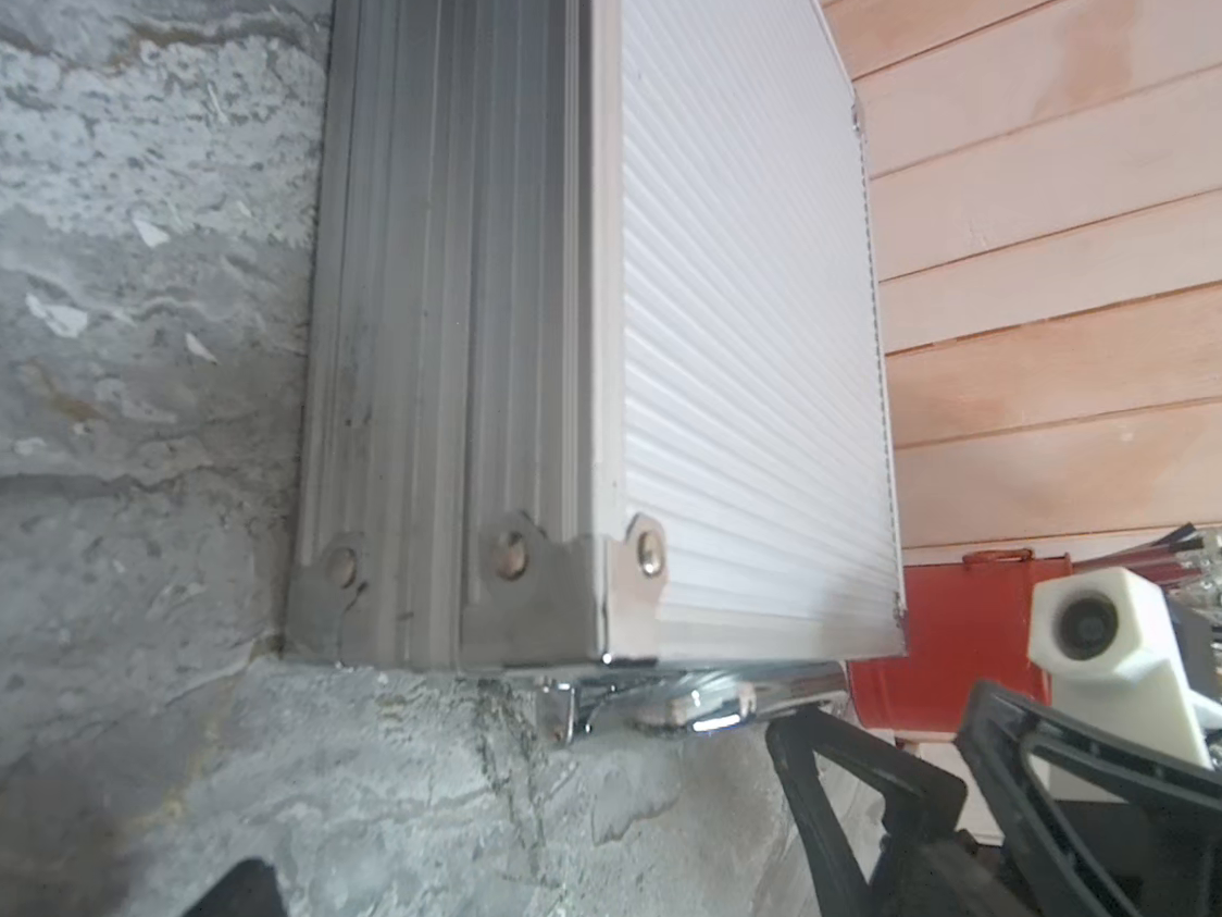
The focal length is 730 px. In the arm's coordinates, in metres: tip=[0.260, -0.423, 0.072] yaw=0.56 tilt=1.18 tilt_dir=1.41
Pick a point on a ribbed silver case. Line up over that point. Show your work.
Ribbed silver case: at (599, 456)
Spot straight below the gripper: (323, 845)
Error right in the image ≈ -0.016 m, ignoring height (the point only appears right of the landing spot because of the viewpoint)
Error up in the image ≈ 0.048 m
Image right, in the arm's axes = (cos(yaw), sin(yaw)) = (cos(0.56), sin(0.56)) = (0.847, 0.531)
Image up, in the arm's axes = (-sin(yaw), cos(yaw)) = (-0.531, 0.847)
Move = error right × image right + error up × image up = -0.016 × (0.847, 0.531) + 0.048 × (-0.531, 0.847) = (-0.039, 0.032) m
Target = tip + move = (0.260, -0.423) + (-0.039, 0.032) = (0.221, -0.391) m
Distance to move = √((-0.039)² + 0.032²) = 0.050 m
Already lined up (within 0.02 m)? 0.050 ≥ 0.02, so no
